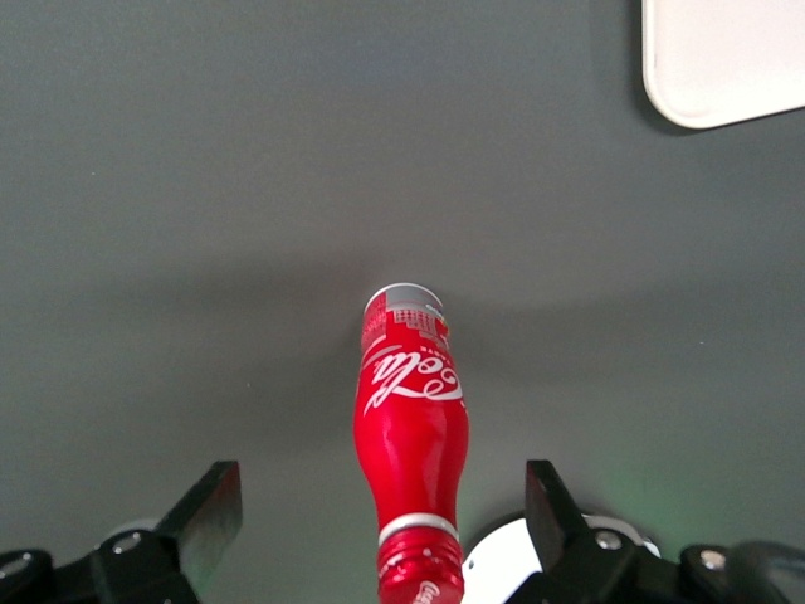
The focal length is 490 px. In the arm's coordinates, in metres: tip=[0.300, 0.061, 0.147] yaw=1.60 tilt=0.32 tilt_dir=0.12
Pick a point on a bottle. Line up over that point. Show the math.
Bottle: pixel (411, 415)
Going straight down, the gripper lands at: (381, 371)
Error right in the image ≈ 0.012 m
Error up in the image ≈ -0.005 m
Image right, in the arm's axes = (cos(yaw), sin(yaw)) = (cos(1.60), sin(1.60)) = (-0.029, 1.000)
Image up, in the arm's axes = (-sin(yaw), cos(yaw)) = (-1.000, -0.029)
Move = error right * image right + error up * image up = 0.012 * (-0.029, 1.000) + (-0.005) * (-1.000, -0.029) = (0.005, 0.012) m
Goal = tip + move = (0.300, 0.061) + (0.005, 0.012) = (0.305, 0.073) m
Length of the move = sqrt(0.005^2 + 0.012^2) = 0.013 m
Already lined up (within 0.02 m)? 0.013 < 0.02, so yes
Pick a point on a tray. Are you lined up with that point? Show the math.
Tray: pixel (725, 55)
Going straight down, the gripper lands at: (381, 371)
Error right in the image ≈ 0.182 m
Error up in the image ≈ 0.119 m
Image right, in the arm's axes = (cos(yaw), sin(yaw)) = (cos(1.60), sin(1.60)) = (-0.029, 1.000)
Image up, in the arm's axes = (-sin(yaw), cos(yaw)) = (-1.000, -0.029)
Move = error right * image right + error up * image up = 0.182 * (-0.029, 1.000) + 0.119 * (-1.000, -0.029) = (-0.124, 0.179) m
Goal = tip + move = (0.300, 0.061) + (-0.124, 0.179) = (0.176, 0.240) m
Length of the move = sqrt((-0.124)^2 + 0.179^2) = 0.218 m
Lined up (within 0.02 m)? 0.218 >= 0.02, so no
